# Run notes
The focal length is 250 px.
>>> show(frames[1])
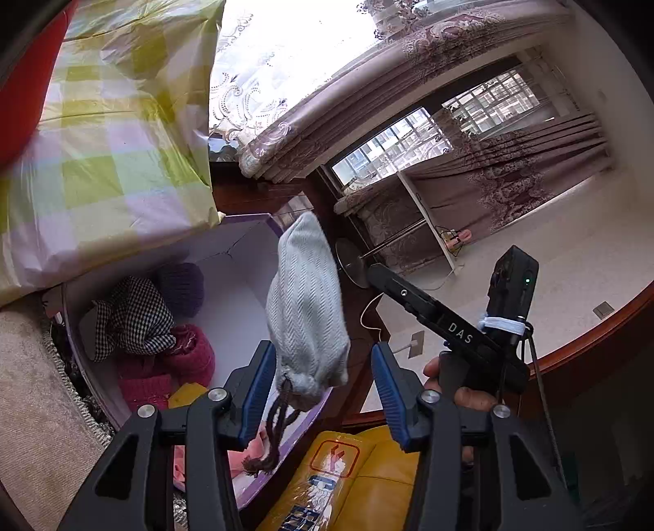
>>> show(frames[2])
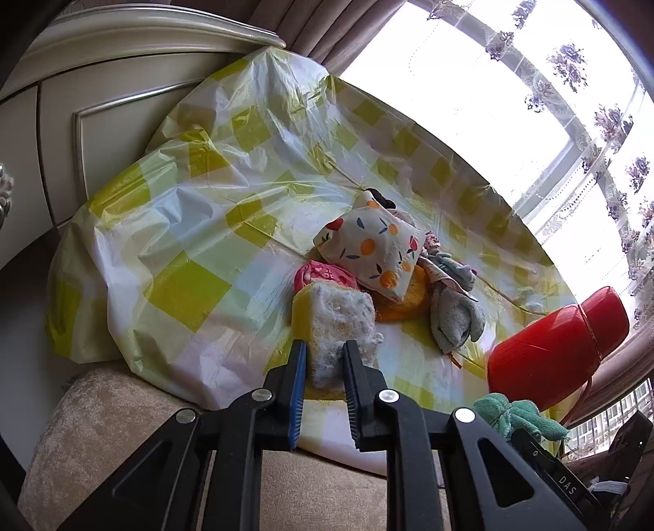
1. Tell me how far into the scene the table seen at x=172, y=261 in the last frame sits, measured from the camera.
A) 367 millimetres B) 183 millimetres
B
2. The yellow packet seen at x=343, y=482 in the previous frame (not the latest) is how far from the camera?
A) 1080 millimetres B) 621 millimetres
B
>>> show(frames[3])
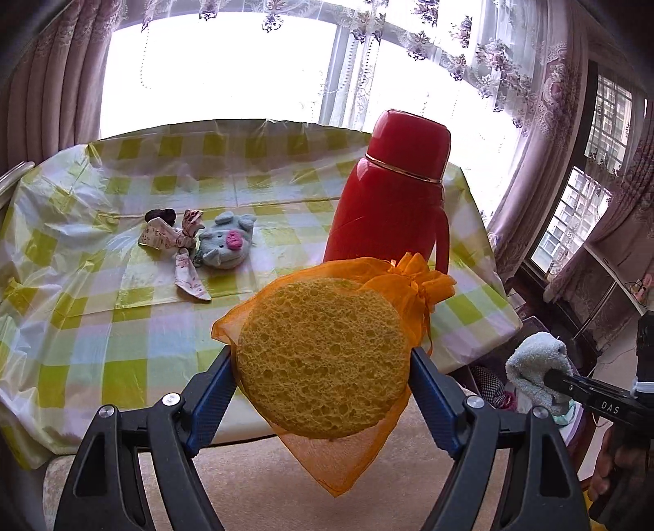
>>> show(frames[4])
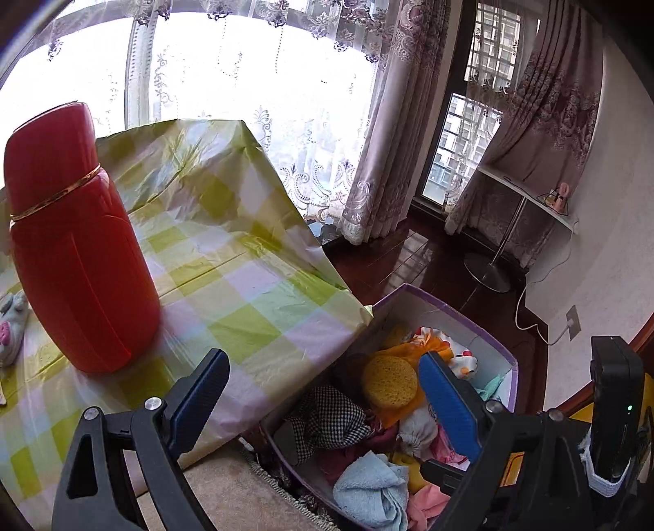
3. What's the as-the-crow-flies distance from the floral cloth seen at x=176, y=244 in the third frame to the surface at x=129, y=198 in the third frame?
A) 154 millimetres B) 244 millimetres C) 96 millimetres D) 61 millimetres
B
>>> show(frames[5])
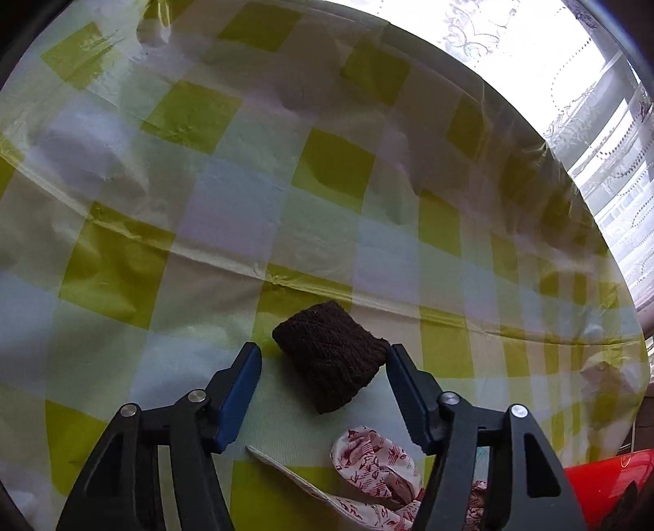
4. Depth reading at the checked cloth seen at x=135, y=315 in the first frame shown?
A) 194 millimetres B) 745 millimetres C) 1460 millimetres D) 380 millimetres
A
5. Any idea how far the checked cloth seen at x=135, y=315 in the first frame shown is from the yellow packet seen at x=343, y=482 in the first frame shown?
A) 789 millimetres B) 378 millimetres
A
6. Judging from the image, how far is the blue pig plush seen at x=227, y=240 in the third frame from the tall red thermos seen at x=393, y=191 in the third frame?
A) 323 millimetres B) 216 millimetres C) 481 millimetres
B
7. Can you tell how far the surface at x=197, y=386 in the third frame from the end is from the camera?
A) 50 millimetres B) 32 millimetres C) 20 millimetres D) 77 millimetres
D
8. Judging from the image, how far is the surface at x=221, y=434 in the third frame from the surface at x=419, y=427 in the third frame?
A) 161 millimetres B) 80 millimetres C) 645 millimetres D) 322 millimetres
A
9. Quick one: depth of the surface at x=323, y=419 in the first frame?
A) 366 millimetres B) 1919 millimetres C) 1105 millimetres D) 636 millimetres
C
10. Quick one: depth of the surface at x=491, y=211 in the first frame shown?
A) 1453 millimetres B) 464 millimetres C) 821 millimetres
A
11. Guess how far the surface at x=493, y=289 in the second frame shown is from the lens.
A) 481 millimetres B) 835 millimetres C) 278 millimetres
A
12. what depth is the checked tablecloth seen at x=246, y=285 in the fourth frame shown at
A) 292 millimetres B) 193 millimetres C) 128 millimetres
A
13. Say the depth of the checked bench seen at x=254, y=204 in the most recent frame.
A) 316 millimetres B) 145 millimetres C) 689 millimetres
B
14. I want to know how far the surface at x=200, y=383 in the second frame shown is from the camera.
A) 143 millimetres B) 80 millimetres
A
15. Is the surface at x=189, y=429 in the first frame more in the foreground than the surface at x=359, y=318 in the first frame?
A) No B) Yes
B
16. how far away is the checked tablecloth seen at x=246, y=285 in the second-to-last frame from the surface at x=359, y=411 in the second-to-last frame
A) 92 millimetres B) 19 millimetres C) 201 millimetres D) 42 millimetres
C
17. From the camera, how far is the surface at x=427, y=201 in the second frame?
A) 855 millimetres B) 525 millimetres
B
